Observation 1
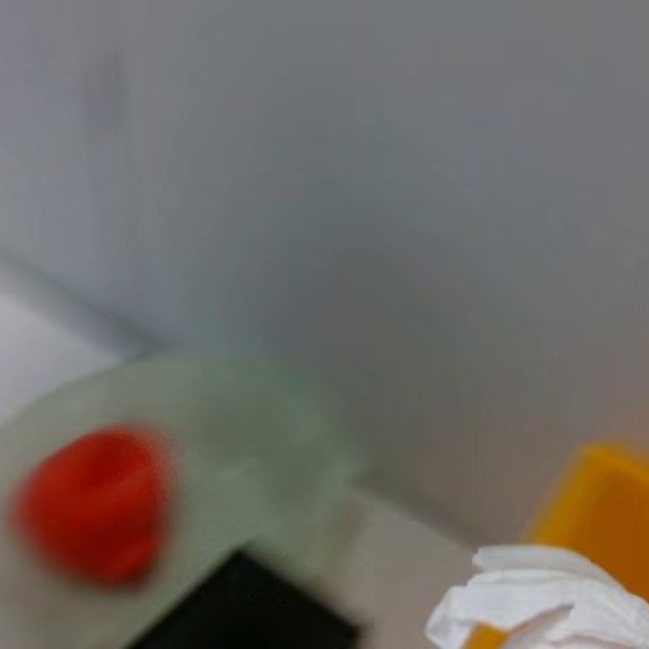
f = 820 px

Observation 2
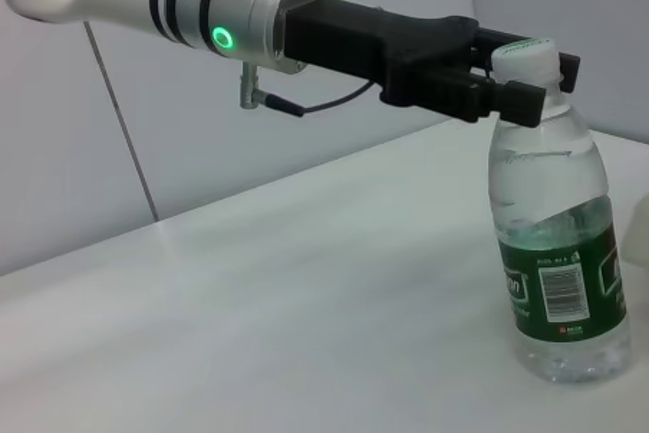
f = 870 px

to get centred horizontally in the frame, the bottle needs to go left.
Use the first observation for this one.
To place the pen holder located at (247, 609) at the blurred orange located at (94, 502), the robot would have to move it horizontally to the left in the image.
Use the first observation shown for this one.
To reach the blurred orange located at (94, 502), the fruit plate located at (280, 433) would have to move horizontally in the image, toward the left.
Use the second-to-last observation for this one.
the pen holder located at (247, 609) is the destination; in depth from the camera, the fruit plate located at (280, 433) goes closer
